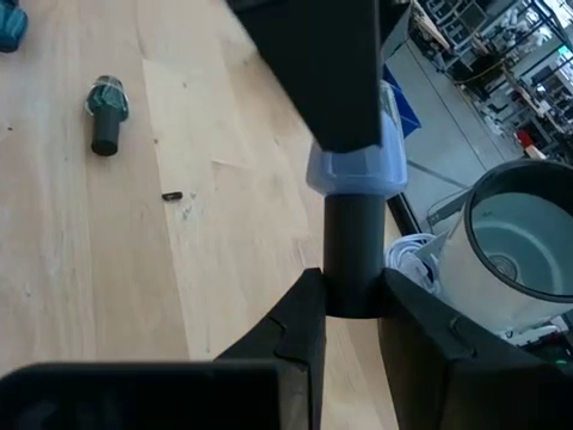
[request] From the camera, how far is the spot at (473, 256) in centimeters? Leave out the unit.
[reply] 25.4
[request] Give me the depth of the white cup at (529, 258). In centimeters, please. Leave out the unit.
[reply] 32.5
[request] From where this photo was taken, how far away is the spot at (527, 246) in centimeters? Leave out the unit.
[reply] 32.8
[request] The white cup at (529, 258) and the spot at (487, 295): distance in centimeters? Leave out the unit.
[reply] 9.1
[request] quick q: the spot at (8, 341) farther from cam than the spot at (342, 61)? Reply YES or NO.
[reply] YES.
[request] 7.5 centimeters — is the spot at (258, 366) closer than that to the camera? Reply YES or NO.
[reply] YES.
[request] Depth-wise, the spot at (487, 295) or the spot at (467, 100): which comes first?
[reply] spot at (487, 295)
